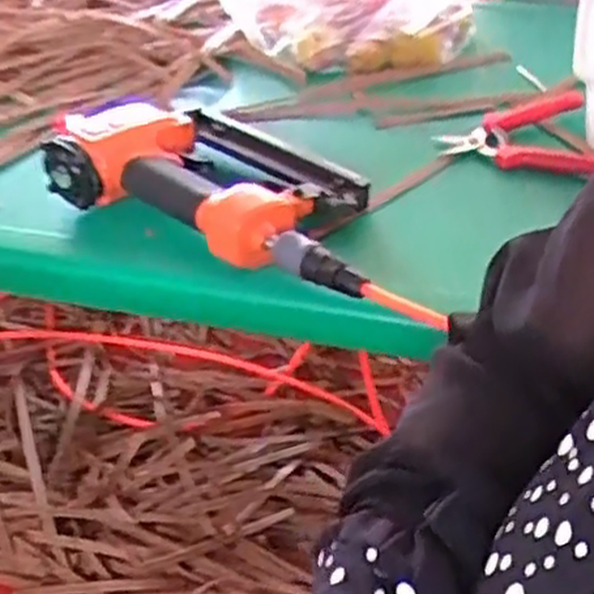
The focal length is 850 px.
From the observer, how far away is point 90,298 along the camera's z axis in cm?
65.5

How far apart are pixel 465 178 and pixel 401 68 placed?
18.3 centimetres

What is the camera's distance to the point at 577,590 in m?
0.225

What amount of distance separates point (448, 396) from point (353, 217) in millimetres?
323

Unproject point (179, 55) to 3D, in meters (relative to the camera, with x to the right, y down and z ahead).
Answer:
(-0.111, -0.230, 0.826)

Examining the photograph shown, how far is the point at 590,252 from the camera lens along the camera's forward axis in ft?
0.971

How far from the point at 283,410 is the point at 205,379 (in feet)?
0.406

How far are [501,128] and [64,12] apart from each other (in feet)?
1.484

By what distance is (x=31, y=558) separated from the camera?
0.968 meters

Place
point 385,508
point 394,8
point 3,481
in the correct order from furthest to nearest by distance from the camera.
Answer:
point 3,481, point 394,8, point 385,508

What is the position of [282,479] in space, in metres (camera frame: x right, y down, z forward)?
(-0.017, 0.222, 1.032)

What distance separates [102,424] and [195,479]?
164mm

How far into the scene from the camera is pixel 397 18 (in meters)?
0.809

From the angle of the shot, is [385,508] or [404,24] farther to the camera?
[404,24]

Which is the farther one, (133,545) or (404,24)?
(133,545)

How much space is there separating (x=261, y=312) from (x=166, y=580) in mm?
461

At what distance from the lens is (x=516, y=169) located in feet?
2.238

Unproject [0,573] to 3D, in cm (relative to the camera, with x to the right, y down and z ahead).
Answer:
(-32.9, 30.9, 96.7)

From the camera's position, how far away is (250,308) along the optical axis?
61.5 centimetres

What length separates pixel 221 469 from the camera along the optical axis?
1039mm

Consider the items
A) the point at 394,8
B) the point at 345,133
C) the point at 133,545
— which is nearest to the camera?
the point at 345,133

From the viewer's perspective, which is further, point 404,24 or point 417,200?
point 404,24

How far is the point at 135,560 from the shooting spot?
0.947m
